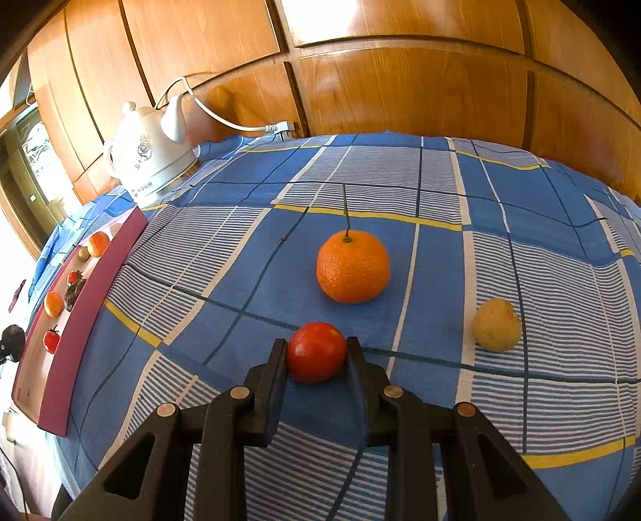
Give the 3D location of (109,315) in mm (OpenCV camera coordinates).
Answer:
(-192, 33, 169)

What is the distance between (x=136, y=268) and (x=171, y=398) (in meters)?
0.15

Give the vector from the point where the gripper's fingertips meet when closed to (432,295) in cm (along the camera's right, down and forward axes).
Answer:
(6.7, -2.7, 0.4)

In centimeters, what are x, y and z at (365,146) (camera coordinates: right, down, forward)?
(6.6, -17.5, 28.7)

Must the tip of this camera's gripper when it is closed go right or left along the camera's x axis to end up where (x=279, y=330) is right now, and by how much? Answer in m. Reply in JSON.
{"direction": "left", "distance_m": 0.022}

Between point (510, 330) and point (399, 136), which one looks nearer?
point (510, 330)

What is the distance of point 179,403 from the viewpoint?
111 mm

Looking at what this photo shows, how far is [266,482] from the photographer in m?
0.08

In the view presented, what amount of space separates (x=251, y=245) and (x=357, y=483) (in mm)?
178

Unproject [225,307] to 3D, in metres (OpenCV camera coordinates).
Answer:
(-0.060, 0.019, 0.156)

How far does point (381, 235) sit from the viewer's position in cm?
17.3

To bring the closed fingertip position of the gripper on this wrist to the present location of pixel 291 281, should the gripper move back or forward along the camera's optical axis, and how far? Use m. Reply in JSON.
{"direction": "forward", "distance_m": 0.032}

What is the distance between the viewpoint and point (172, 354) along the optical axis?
135 millimetres

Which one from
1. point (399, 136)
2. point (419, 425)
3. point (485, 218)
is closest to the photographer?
point (419, 425)

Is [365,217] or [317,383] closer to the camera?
[317,383]

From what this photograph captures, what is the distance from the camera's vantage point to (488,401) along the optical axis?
85 mm

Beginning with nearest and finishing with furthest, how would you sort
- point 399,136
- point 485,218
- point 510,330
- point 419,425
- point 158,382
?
point 419,425 → point 510,330 → point 158,382 → point 485,218 → point 399,136

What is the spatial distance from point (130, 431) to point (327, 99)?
1.550 feet

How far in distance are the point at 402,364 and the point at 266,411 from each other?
0.232 feet

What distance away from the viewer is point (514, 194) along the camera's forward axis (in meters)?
0.18

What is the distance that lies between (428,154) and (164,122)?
0.40 metres

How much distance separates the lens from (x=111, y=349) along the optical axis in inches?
5.66

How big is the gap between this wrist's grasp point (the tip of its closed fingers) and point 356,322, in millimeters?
25

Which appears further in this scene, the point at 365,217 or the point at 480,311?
the point at 365,217

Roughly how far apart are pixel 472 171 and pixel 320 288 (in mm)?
216

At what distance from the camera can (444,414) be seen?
6.8 centimetres

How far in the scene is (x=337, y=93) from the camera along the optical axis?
31.5 cm
